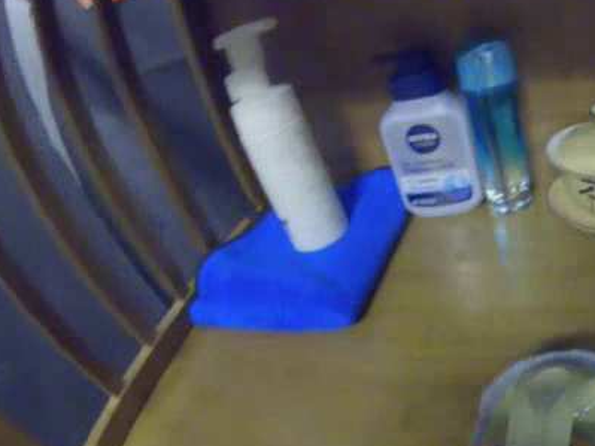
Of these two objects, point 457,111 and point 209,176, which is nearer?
point 457,111

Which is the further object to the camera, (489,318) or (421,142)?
(421,142)

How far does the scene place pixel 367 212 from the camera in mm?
333

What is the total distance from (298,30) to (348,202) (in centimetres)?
15.5

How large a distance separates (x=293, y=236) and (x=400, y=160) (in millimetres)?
94

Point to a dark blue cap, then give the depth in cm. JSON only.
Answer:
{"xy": [415, 79], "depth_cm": 28.2}

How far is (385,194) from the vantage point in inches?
13.56

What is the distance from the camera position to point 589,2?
228 mm

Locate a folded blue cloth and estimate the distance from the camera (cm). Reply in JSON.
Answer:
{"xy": [301, 269], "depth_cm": 30.3}

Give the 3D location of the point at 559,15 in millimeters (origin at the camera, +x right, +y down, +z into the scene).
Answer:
(146, -155, 243)

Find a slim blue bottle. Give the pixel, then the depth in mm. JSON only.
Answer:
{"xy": [495, 123], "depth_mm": 270}

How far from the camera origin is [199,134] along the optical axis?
1.297 feet

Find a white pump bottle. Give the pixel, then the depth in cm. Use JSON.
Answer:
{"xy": [282, 142], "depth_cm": 31.4}

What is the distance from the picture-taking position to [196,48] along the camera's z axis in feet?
1.211

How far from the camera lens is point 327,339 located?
0.266m

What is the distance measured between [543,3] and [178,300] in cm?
33.2

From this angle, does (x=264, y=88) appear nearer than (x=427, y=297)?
No

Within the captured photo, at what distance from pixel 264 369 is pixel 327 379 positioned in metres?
0.044

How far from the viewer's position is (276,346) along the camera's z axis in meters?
0.279

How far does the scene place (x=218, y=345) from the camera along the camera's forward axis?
0.994ft

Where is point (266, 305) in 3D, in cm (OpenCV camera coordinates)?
(-2.2, 5.6, 29.9)

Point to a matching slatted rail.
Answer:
(26, 151)
